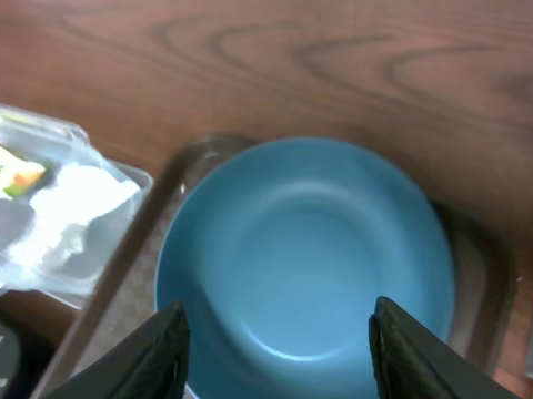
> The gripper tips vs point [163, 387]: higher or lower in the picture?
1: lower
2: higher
2: higher
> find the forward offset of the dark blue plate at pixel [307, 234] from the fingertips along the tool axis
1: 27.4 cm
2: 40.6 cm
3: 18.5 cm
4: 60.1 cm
3: 18.5 cm
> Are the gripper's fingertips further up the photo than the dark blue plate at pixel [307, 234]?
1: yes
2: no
2: no
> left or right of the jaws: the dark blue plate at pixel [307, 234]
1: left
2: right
2: right
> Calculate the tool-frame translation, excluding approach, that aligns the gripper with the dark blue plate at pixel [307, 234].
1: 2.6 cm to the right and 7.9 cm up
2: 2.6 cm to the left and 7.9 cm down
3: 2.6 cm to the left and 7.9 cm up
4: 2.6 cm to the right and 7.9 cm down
4: 2.6 cm to the right and 7.9 cm down
